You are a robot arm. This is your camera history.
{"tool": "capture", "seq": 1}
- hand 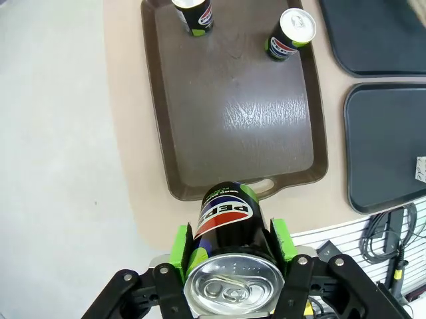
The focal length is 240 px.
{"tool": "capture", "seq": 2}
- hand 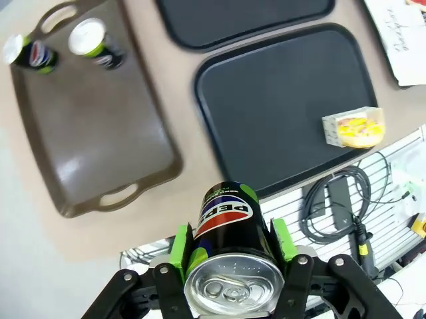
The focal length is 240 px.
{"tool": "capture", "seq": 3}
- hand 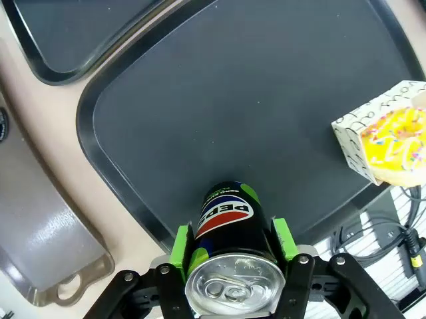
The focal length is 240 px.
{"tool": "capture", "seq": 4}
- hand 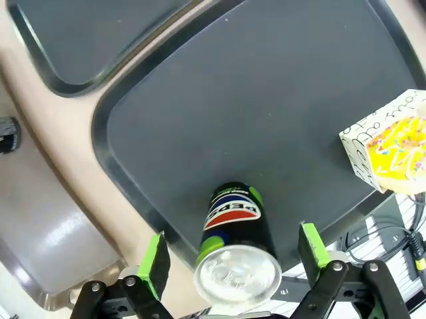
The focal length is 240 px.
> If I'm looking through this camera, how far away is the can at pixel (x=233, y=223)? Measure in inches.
roughly 6.0 inches
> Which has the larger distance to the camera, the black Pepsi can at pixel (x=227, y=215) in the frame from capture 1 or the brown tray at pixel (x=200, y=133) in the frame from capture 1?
the brown tray
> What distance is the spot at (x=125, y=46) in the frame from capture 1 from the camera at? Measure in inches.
roughly 15.7 inches
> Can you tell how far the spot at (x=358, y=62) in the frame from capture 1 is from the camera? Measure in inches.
roughly 14.9 inches
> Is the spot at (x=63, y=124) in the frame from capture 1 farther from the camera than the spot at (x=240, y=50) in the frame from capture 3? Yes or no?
yes
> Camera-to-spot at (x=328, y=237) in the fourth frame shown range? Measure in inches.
roughly 9.6 inches
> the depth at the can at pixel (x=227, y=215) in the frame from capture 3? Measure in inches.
roughly 5.5 inches
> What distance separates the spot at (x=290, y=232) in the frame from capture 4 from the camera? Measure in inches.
roughly 9.7 inches
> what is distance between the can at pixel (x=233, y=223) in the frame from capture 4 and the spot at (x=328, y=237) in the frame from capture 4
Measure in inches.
roughly 6.2 inches
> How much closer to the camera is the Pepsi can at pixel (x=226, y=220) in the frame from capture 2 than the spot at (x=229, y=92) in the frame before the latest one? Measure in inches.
2.8 inches
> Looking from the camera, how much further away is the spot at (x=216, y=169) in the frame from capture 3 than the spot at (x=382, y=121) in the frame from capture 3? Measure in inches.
roughly 2.5 inches
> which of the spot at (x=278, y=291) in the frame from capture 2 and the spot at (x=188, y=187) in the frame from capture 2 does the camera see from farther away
the spot at (x=188, y=187) in the frame from capture 2
